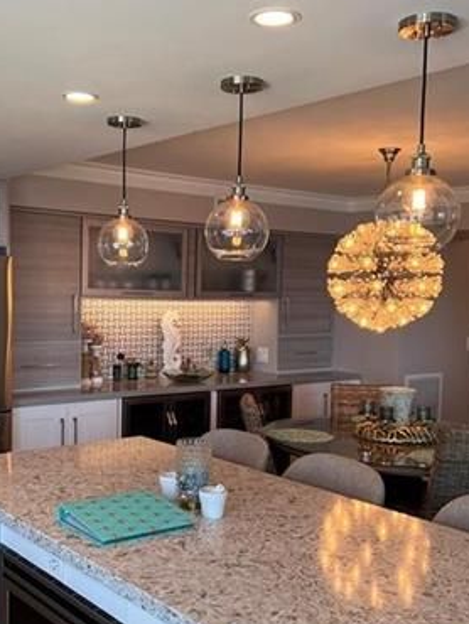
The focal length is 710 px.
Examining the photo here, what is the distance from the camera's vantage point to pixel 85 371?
16.7 feet

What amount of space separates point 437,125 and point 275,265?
99.1 inches

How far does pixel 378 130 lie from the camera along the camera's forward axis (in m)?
3.83

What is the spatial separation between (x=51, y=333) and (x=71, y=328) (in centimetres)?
15

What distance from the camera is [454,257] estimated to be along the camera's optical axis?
6990 millimetres

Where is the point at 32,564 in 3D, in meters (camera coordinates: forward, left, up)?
(2.03, 0.59, -0.74)

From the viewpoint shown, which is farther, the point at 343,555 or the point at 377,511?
the point at 377,511

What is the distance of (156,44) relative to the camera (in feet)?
6.65

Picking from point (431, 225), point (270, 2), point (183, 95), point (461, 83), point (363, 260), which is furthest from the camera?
point (363, 260)

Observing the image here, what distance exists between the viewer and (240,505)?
2334 mm

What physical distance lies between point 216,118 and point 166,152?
1.54 meters

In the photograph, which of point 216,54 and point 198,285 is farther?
point 198,285

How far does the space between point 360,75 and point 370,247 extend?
1.92 metres

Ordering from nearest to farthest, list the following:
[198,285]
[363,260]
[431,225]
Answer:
1. [431,225]
2. [363,260]
3. [198,285]

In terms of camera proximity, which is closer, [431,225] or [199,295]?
[431,225]

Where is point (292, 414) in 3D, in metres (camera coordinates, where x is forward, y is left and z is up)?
(5.90, -0.48, -0.84)

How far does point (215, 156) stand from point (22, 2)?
2.75 metres

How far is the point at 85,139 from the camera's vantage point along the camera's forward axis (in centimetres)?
322

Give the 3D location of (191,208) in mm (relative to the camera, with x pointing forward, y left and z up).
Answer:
(5410, 329, 780)

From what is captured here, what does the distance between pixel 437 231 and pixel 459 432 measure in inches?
53.6

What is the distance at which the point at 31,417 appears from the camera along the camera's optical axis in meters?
4.33

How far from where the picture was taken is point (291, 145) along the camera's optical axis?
165 inches

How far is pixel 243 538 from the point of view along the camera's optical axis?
1996 mm
